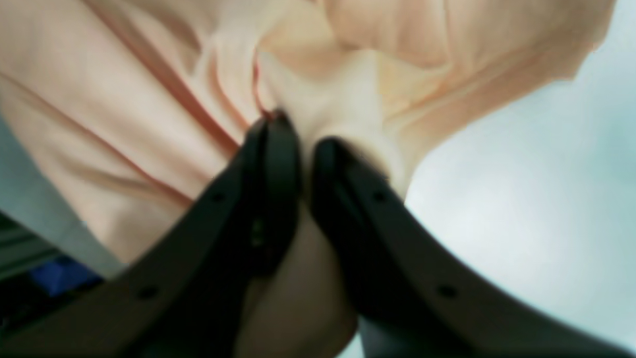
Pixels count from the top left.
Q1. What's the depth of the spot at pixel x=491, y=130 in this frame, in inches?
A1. Approx. 8.4 inches

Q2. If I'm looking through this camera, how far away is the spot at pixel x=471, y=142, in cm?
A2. Approx. 21.6 centimeters

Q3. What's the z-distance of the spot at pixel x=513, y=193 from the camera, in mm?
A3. Approx. 219 millimeters

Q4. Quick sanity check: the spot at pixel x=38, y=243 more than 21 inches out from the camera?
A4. Nope

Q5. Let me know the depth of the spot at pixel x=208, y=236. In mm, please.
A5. Approx. 71 millimeters

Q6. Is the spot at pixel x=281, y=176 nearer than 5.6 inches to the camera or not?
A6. Yep

